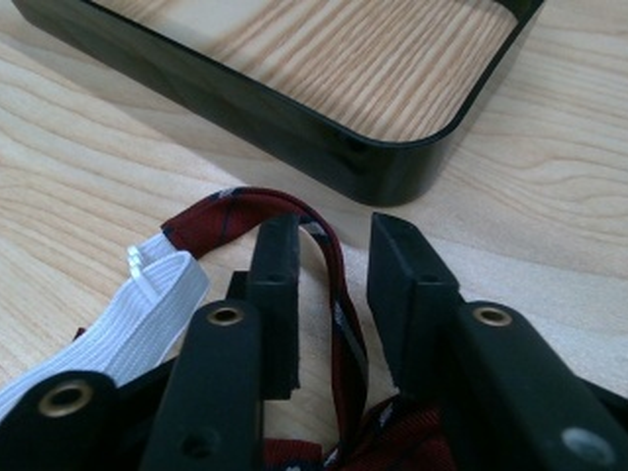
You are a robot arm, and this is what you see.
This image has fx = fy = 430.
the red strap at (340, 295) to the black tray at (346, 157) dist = 4 cm
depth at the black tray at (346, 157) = 11 cm
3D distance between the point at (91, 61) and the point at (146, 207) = 8 cm
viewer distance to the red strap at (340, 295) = 11 cm
